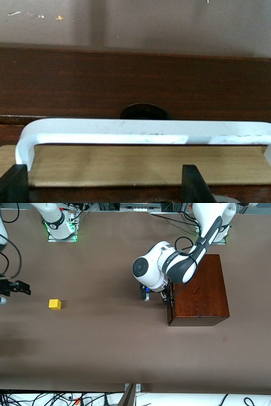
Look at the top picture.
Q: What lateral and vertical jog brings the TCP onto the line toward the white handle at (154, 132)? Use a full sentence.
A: Move 2.9 cm to the right and 3.0 cm up to align with the white handle at (154, 132).
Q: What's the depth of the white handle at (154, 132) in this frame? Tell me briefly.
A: About 14.6 cm.
